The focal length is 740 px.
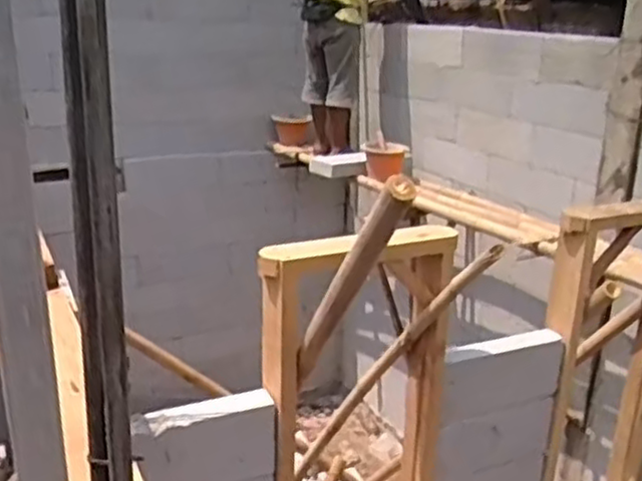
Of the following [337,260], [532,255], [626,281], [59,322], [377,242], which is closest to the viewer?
[59,322]

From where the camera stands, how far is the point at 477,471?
208.7 cm

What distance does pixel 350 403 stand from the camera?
2361 millimetres

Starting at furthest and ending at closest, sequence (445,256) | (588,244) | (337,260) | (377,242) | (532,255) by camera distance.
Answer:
(532,255) → (588,244) → (445,256) → (337,260) → (377,242)

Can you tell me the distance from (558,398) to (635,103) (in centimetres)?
120.5

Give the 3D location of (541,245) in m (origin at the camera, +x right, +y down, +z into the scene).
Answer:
(0.840, 0.018, 2.779)

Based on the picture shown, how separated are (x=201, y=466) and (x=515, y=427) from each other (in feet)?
3.060

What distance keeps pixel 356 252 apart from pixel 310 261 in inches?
8.06

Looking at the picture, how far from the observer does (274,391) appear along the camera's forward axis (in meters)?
1.680

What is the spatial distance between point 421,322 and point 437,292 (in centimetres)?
8.4

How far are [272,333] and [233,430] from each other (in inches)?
9.62

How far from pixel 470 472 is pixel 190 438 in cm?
88.0

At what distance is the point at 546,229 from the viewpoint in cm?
276.6

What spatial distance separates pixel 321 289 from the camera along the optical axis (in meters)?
1.585

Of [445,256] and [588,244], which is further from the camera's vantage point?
[588,244]

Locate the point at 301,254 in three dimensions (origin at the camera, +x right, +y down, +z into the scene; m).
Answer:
(-0.041, 0.030, 1.582)

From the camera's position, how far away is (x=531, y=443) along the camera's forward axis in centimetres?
209.5

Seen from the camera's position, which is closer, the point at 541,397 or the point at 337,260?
the point at 337,260

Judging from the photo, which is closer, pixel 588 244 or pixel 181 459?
pixel 181 459

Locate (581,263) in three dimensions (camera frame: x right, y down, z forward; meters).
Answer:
(0.715, 0.062, 1.994)

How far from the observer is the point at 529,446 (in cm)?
210.4

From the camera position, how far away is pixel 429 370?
1.842 meters

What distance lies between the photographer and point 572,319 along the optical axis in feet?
6.877
